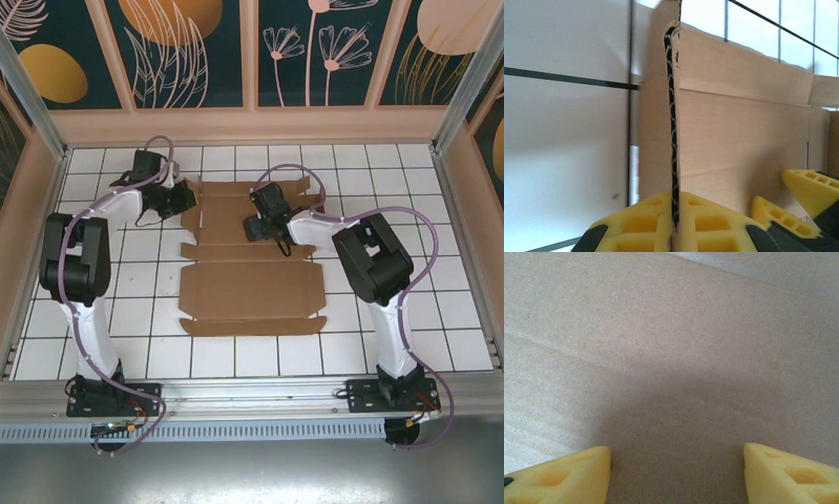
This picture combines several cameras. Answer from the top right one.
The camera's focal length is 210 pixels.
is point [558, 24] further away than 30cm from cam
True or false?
false
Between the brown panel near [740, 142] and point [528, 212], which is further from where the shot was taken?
The brown panel near [740, 142], I'd say.
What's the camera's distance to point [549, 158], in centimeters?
I'd say 12.0cm.
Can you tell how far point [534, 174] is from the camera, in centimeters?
Close to 11.6cm.
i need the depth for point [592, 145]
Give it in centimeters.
The depth is 13.4cm.
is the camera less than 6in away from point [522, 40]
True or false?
true
